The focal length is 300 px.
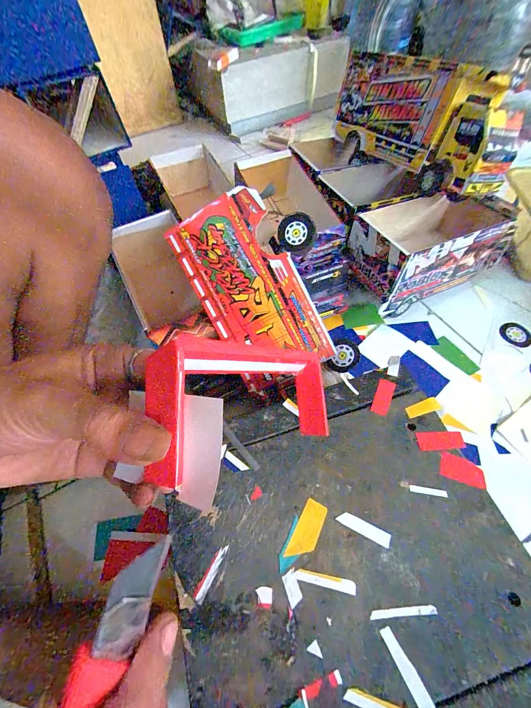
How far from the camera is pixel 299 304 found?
1.291 feet

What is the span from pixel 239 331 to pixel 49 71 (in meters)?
0.474

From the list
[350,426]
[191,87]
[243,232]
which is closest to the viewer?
[350,426]

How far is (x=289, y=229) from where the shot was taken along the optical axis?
15.52 inches

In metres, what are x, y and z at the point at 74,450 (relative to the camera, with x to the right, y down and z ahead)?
(-0.107, 0.054, 0.163)

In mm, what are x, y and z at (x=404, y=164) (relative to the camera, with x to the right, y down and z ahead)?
(250, -343, 538)

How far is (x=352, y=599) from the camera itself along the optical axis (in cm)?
22.6

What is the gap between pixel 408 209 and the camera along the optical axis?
0.539m

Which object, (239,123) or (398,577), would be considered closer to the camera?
(398,577)

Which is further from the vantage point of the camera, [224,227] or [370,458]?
[224,227]

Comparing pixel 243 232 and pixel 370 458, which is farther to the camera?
pixel 243 232

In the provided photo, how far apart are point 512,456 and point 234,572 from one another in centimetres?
45.7

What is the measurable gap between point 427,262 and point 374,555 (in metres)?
0.420

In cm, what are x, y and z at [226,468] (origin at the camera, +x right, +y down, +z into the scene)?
(-3.8, 11.0, 28.3)

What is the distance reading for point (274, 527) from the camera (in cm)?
25.5

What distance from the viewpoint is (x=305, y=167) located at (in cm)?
59.9

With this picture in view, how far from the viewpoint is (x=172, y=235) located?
400 mm

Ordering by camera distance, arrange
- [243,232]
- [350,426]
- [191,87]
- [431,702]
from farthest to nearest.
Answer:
[191,87] > [243,232] > [350,426] > [431,702]

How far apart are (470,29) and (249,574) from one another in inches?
48.26

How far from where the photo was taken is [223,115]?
1.163m

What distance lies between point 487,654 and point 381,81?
2.480ft

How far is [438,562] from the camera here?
0.236m

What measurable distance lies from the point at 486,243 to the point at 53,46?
0.715 meters
